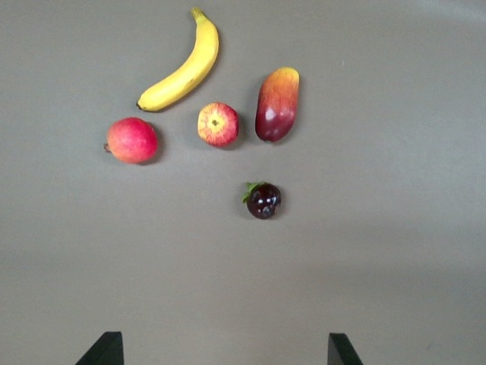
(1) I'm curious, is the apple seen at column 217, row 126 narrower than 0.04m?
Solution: no
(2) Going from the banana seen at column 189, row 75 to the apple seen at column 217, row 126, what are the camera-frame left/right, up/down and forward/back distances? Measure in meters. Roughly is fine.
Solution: right 0.05m, then down 0.09m, then back 0.02m
